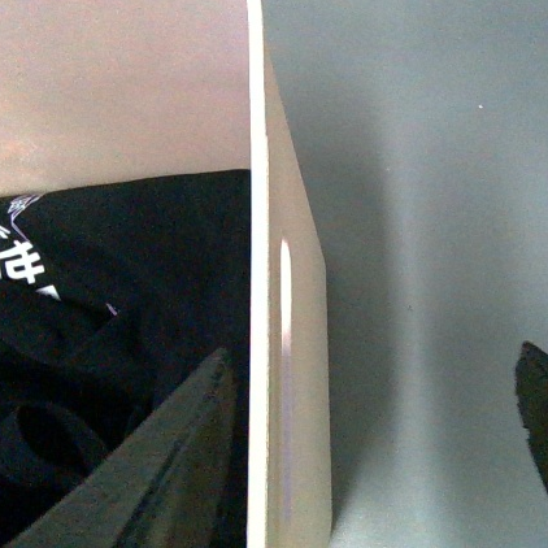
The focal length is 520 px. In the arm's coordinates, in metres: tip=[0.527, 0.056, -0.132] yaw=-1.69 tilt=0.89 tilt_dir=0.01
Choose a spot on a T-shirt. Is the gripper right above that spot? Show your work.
T-shirt: at (62, 308)
Where the gripper would land: (386, 411)
Offset right in the image ~ -0.177 m
Offset up in the image ~ 0.049 m
Image right, in the arm's axes = (cos(yaw), sin(yaw)) = (cos(-1.69), sin(-1.69)) = (-0.119, -0.993)
Image up, in the arm's axes = (-sin(yaw), cos(yaw)) = (0.993, -0.119)
Move = offset right * image right + offset up * image up = -0.177 * (-0.119, -0.993) + 0.049 * (0.993, -0.119) = (0.070, 0.170) m
Goal = tip + move = (0.527, 0.056) + (0.070, 0.170) = (0.597, 0.226) m
Length of the move = sqrt(0.070**2 + 0.170**2) = 0.184 m
Lined up (within 0.02 m)? 0.184 >= 0.02, so no
